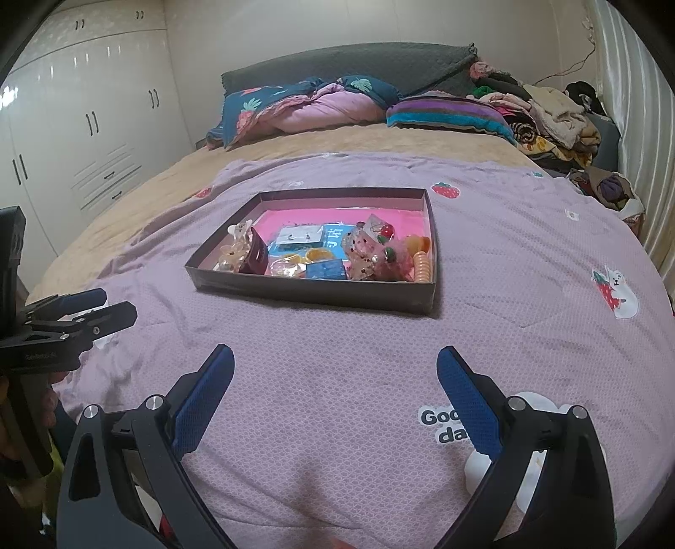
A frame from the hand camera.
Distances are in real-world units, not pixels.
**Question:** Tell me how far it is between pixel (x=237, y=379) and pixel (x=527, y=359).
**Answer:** 264mm

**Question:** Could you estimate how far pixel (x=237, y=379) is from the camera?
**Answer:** 210mm

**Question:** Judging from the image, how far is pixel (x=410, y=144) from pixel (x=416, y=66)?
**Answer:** 1331mm

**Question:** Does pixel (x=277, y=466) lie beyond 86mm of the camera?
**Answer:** Yes

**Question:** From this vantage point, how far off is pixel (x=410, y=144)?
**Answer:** 769mm

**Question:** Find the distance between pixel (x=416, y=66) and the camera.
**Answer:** 1383mm

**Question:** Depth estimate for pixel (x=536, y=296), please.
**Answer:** 227mm

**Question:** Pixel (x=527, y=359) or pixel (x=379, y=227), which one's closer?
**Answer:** Pixel (x=527, y=359)

